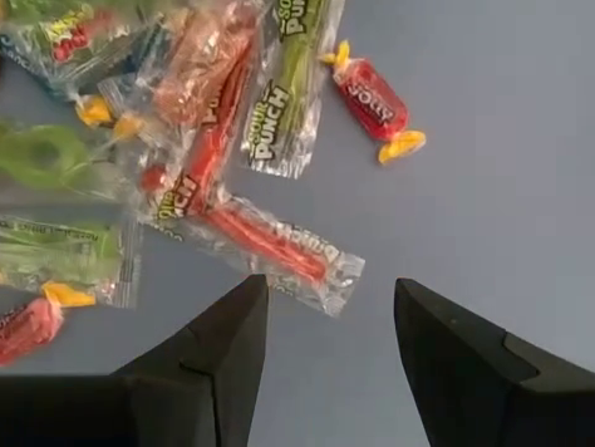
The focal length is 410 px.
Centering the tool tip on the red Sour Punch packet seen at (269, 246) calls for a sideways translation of 22 millimeters to the left.
